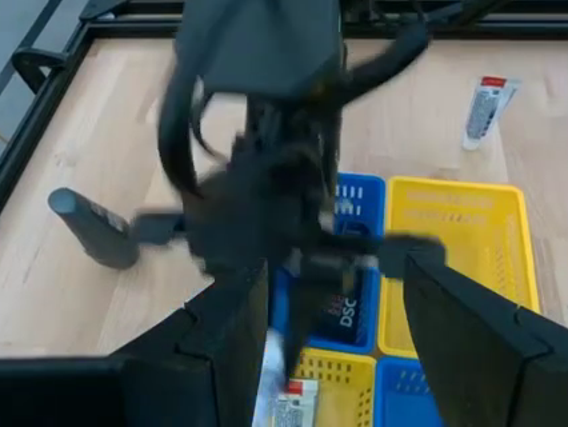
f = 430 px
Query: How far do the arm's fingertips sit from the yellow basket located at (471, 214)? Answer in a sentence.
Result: The yellow basket located at (471, 214) sits 31.7 centimeters from the gripper's fingertips.
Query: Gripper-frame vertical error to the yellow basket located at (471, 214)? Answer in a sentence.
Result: The gripper's vertical error to the yellow basket located at (471, 214), expressed in its own frame, is 9.7 centimeters down.
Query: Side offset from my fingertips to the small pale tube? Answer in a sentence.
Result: Measured sideways from the fingers, the position of the small pale tube is 16.9 centimeters right.
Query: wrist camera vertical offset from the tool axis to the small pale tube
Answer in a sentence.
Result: In the wrist camera image, the vertical offset of the small pale tube from the gripper's pointing line is 1.1 centimeters up.
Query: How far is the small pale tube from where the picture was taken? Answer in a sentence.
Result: The depth of the small pale tube is 38.3 centimeters.
